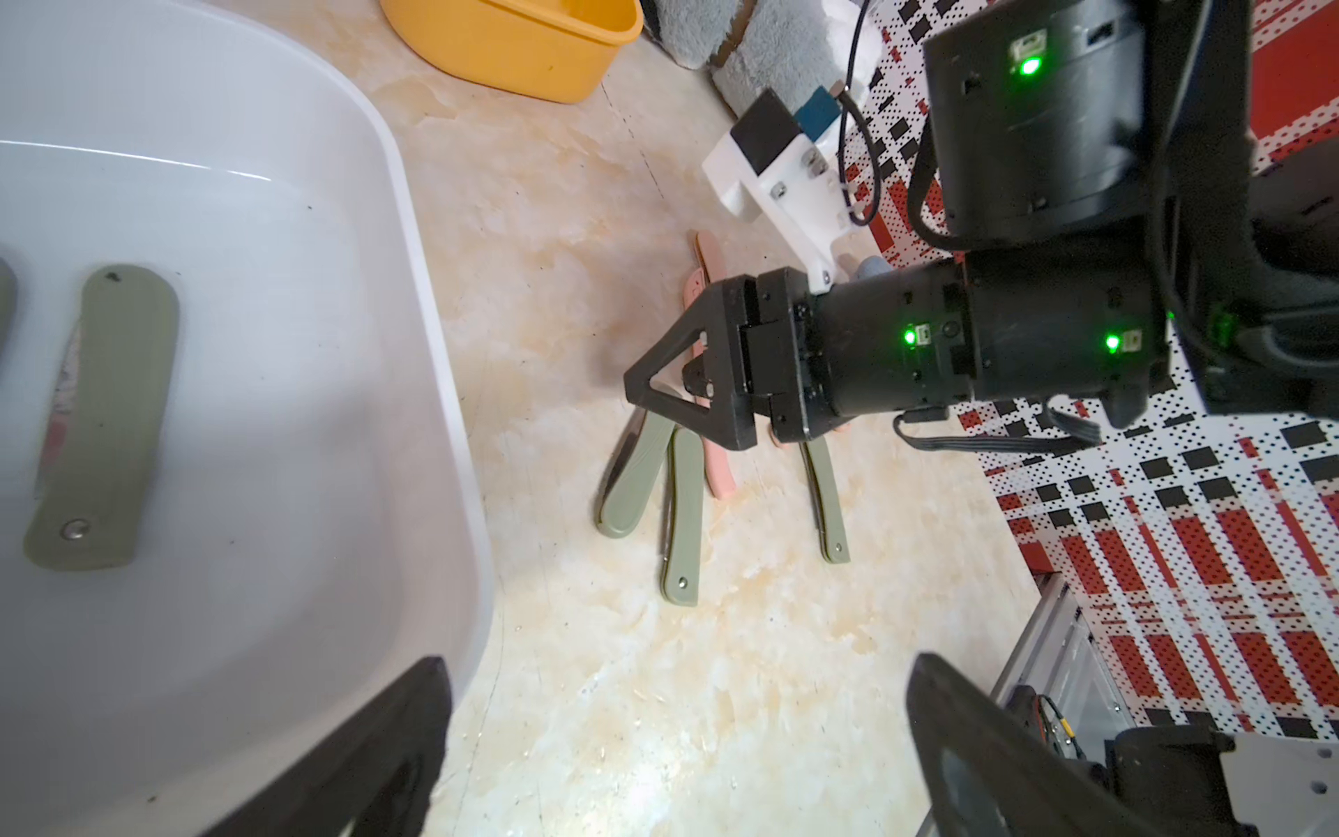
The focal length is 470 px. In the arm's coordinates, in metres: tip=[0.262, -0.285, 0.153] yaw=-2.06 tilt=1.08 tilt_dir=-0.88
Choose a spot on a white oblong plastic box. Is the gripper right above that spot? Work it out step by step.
White oblong plastic box: pixel (197, 155)
Going straight down, the gripper lands at: (483, 679)
Error right in the image ≈ -0.153 m
Error up in the image ≈ 0.184 m
Image right, in the arm's axes = (cos(yaw), sin(yaw)) = (cos(-2.06), sin(-2.06)) = (-0.470, -0.883)
Image up, in the arm's axes = (-sin(yaw), cos(yaw)) = (0.883, -0.470)
Move = error right × image right + error up × image up = -0.153 × (-0.470, -0.883) + 0.184 × (0.883, -0.470) = (0.234, 0.049) m
New position = tip + move = (0.262, -0.285) + (0.234, 0.049) = (0.496, -0.236) m
Length of the move = √(0.234² + 0.049²) = 0.239 m
Lined up (within 0.02 m)? 0.239 ≥ 0.02, so no
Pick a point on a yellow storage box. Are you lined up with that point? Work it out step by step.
Yellow storage box: pixel (537, 47)
Going straight down, the gripper lands at: (483, 679)
Error right in the image ≈ -0.040 m, after correcting for the viewing angle (in raw pixels, the point is right of the landing spot)
Error up in the image ≈ 0.323 m
Image right, in the arm's axes = (cos(yaw), sin(yaw)) = (cos(-2.06), sin(-2.06)) = (-0.470, -0.883)
Image up, in the arm's axes = (-sin(yaw), cos(yaw)) = (0.883, -0.470)
Move = error right × image right + error up × image up = -0.040 × (-0.470, -0.883) + 0.323 × (0.883, -0.470) = (0.304, -0.116) m
New position = tip + move = (0.262, -0.285) + (0.304, -0.116) = (0.566, -0.401) m
Length of the move = √(0.304² + (-0.116)²) = 0.325 m
Lined up (within 0.02 m)? 0.325 ≥ 0.02, so no
